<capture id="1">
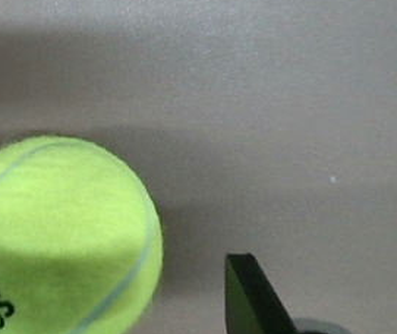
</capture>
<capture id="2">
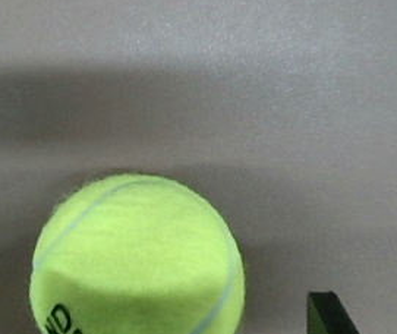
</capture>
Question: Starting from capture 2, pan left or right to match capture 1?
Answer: Right

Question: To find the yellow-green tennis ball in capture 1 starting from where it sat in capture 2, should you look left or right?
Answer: Left

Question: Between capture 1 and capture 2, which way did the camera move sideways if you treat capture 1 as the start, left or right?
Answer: Left

